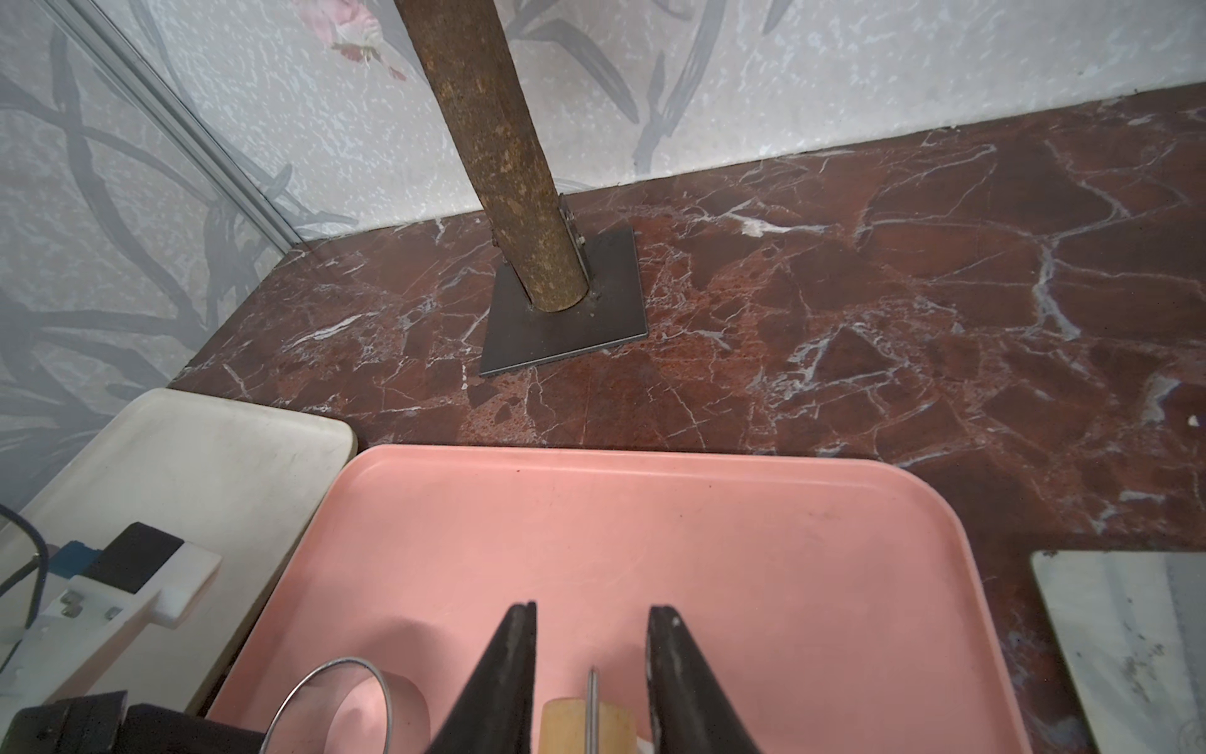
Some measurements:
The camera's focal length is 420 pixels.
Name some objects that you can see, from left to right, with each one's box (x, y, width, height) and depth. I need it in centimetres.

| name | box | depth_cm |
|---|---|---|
| white tray | [0, 389, 356, 322] | 36.4 |
| pink tray | [209, 445, 820, 309] | 19.3 |
| wooden cylinder | [396, 0, 193, 312] | 23.3 |
| black metal plate | [479, 227, 169, 150] | 36.5 |

